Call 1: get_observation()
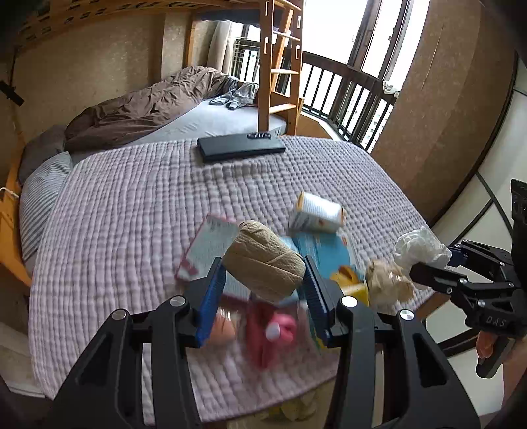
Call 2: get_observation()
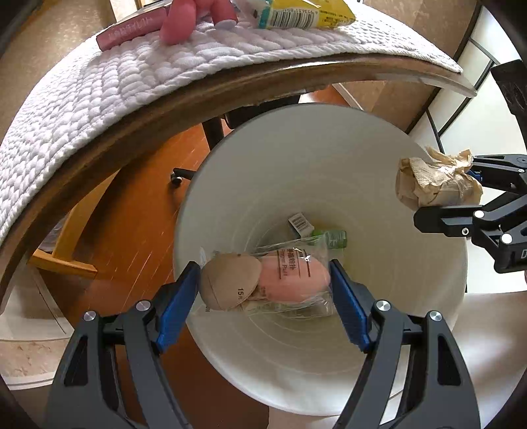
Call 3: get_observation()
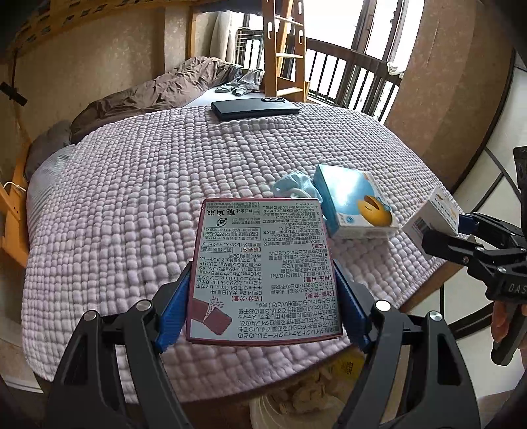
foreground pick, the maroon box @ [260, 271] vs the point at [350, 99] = the maroon box @ [260, 271]
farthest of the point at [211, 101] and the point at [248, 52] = the point at [248, 52]
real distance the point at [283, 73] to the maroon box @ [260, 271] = 2510 mm
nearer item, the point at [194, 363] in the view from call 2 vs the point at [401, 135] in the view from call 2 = the point at [401, 135] in the view from call 2
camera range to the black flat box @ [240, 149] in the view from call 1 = 342 mm
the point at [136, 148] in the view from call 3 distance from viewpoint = 244 mm
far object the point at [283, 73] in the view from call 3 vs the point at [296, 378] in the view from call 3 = the point at [283, 73] in the view from call 3
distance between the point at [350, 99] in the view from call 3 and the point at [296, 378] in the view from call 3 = 2175 mm
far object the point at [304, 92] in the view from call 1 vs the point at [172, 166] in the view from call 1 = the point at [304, 92] in the view from call 1
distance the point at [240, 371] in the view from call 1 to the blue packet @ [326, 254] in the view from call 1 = 157 mm
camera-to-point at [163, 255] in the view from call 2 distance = 832 mm
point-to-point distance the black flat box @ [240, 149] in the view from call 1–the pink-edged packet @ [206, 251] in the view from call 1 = 211 mm
